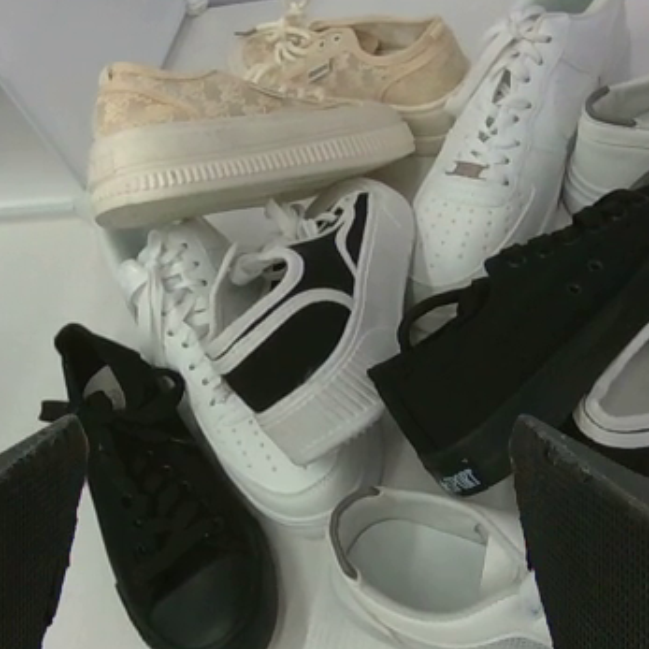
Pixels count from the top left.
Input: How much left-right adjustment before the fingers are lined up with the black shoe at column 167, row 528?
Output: Left 7.5 cm
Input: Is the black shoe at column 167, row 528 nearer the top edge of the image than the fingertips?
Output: No
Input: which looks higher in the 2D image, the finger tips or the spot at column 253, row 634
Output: The finger tips
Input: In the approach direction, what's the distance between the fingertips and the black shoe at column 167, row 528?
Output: 10.4 cm
